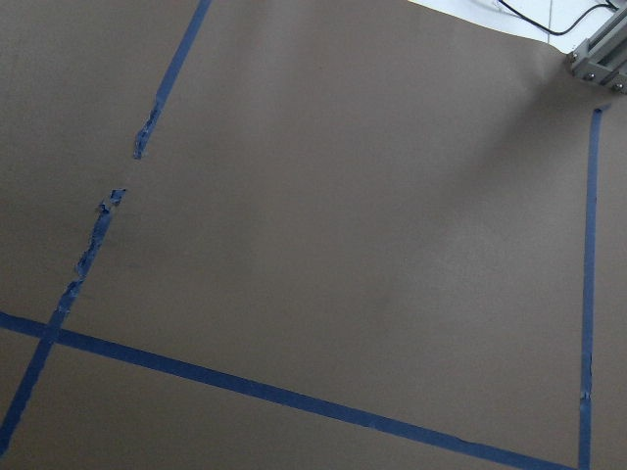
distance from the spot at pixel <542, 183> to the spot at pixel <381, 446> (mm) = 274
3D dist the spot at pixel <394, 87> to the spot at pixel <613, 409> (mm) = 329
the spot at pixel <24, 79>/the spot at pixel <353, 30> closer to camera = spot at pixel <24, 79>
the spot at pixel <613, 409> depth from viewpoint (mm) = 359
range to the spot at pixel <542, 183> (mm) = 420
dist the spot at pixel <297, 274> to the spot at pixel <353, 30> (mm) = 251
